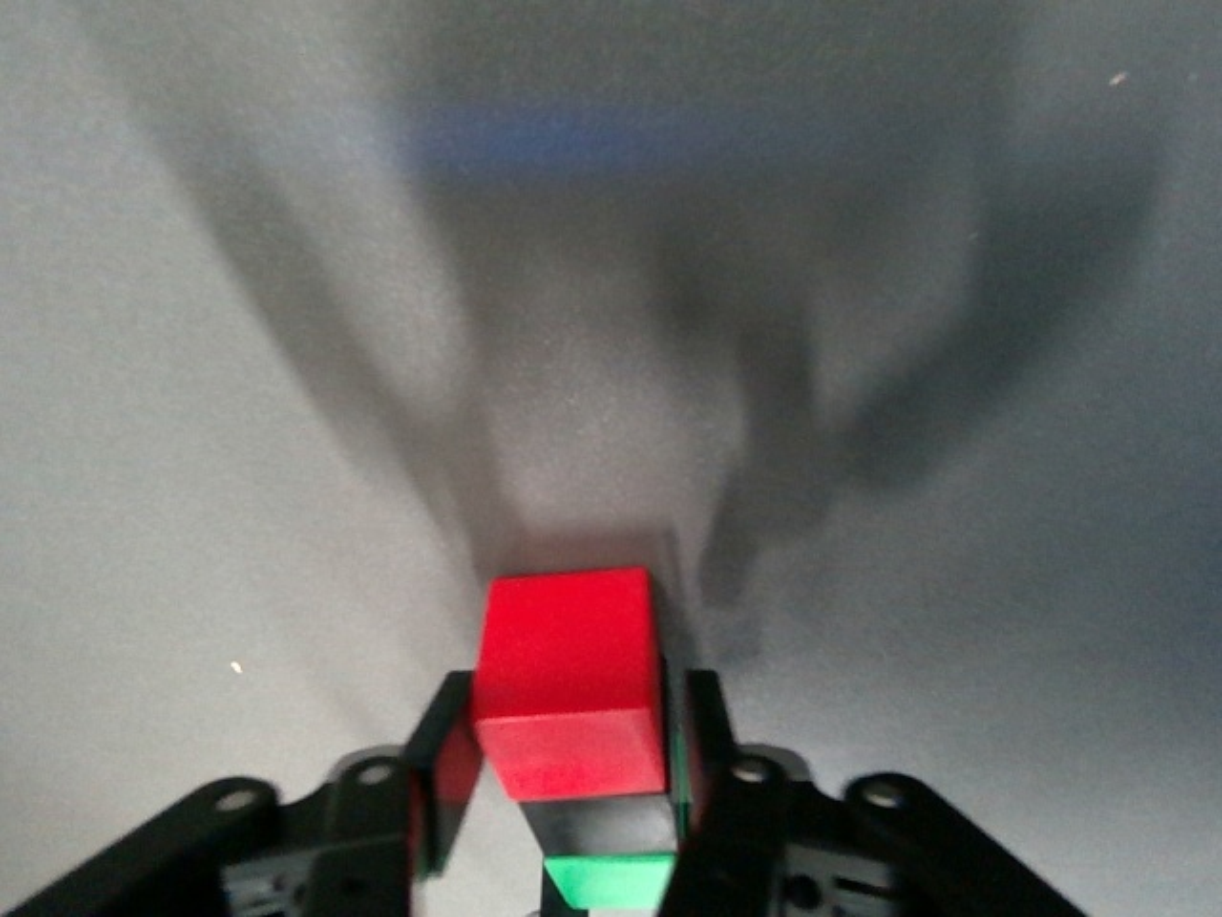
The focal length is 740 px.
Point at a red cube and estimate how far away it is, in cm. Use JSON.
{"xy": [566, 696], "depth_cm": 14.0}
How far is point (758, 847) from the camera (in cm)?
9.2
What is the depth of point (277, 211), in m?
0.111
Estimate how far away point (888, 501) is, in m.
0.147
